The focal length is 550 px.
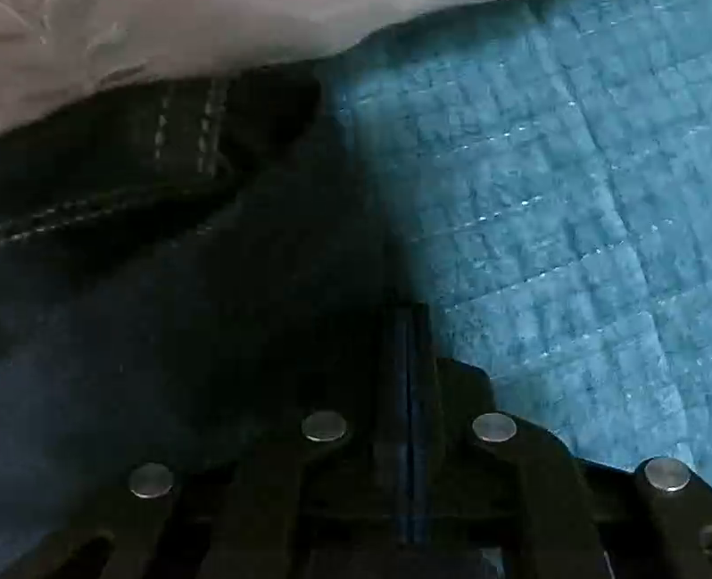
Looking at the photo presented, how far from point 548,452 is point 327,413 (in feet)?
0.121

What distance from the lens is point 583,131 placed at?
0.146 meters

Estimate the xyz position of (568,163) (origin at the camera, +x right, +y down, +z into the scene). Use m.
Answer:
(0.061, -0.035, 0.146)

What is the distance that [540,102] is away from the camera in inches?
5.86

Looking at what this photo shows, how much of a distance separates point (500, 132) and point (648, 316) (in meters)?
0.069

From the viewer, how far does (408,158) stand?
15.7cm

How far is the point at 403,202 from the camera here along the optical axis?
0.156 meters

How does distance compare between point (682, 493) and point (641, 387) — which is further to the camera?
point (641, 387)

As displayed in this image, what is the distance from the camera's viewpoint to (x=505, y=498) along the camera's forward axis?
80mm

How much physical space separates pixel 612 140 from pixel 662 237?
32mm

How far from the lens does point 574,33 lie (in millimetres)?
147

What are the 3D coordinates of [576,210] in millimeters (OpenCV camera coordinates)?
(62, -21, 145)

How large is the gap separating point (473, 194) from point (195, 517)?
0.371ft

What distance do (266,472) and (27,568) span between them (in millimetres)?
40

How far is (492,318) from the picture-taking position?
0.150 m

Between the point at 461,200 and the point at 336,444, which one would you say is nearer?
the point at 336,444

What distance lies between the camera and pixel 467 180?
0.501 feet

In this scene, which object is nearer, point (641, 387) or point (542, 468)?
point (542, 468)

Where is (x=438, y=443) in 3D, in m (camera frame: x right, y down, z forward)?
(0.013, 0.025, 0.087)

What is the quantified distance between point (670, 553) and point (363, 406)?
0.057m

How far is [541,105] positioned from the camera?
149mm
